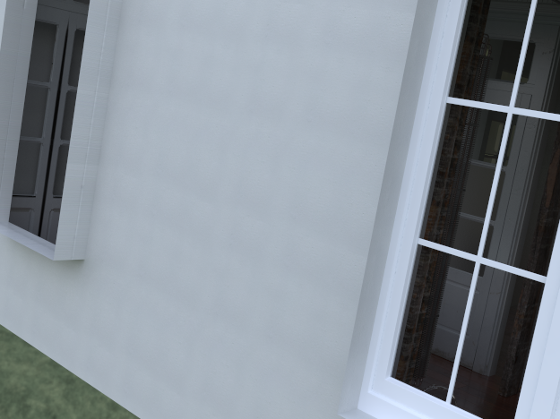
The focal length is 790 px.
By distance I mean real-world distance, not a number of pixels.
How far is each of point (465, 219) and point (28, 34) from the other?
350 centimetres

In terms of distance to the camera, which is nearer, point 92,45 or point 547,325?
point 547,325

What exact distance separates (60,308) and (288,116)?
7.14 feet

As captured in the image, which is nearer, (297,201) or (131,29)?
(297,201)

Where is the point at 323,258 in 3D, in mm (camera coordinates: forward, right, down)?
(3492, 190, 215)

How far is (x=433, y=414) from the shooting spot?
2949mm

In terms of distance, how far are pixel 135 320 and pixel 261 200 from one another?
45.9 inches

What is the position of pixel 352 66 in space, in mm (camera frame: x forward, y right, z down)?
(3392, 312, -613)

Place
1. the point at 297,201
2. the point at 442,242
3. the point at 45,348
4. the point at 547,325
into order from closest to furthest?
the point at 547,325
the point at 297,201
the point at 442,242
the point at 45,348

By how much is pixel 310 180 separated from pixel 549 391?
1.41 metres

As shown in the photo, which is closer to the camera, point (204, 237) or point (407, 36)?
point (407, 36)

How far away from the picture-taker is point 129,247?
4476 mm

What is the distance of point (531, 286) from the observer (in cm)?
557

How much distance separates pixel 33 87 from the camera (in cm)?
644

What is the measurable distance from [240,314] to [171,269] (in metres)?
0.56

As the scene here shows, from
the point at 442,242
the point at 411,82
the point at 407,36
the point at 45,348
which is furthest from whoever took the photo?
the point at 45,348

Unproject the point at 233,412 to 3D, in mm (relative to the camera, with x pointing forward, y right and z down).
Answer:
(3874, -226, 987)

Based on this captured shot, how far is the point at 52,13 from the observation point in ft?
19.8

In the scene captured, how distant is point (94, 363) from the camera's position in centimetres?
469

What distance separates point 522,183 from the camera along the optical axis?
19.4 feet

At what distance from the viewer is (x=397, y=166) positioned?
2998 millimetres

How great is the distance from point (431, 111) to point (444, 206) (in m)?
1.78

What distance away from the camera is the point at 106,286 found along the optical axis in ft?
15.2
